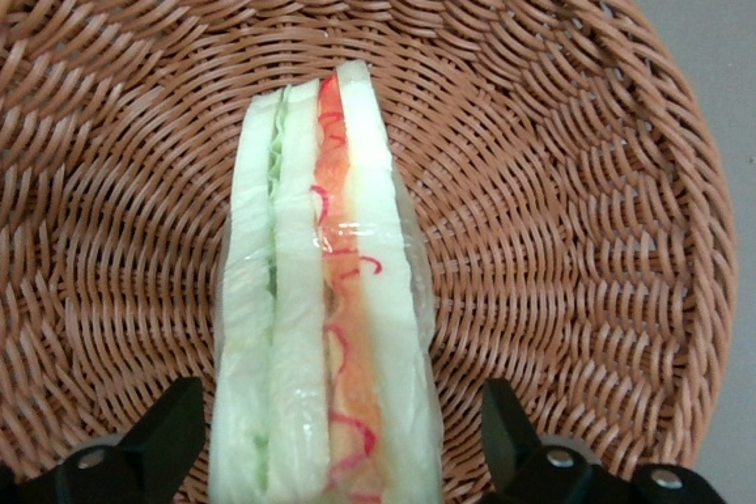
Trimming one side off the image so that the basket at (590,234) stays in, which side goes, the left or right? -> left
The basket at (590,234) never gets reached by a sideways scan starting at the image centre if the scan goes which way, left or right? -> left
